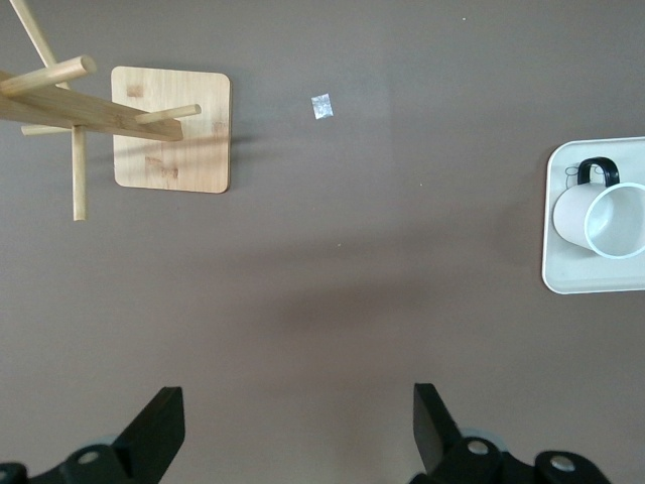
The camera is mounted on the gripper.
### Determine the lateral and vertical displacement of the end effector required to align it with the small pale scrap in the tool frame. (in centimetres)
It needs 0.3 centimeters right and 22.3 centimeters up.

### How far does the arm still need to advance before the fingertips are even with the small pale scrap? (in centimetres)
The small pale scrap: 38.6 centimeters.

